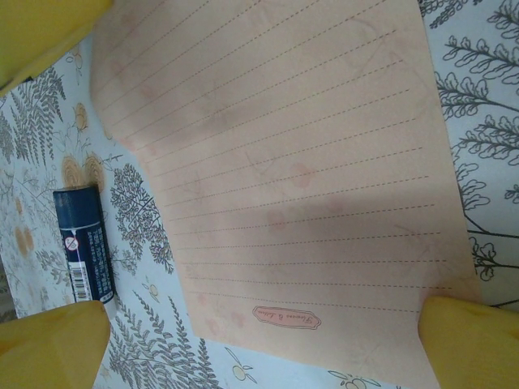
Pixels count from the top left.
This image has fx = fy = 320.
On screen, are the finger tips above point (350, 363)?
yes
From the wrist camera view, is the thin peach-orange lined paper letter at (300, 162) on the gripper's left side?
no
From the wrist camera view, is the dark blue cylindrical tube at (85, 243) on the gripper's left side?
yes
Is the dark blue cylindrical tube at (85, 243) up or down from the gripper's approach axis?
down
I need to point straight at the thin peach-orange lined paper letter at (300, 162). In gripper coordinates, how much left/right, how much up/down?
1 cm to the right, 4 cm up
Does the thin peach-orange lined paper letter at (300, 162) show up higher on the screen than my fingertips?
yes
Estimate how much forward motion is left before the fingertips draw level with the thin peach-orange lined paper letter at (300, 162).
about 4 cm
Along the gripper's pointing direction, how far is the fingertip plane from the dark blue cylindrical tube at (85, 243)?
about 11 cm
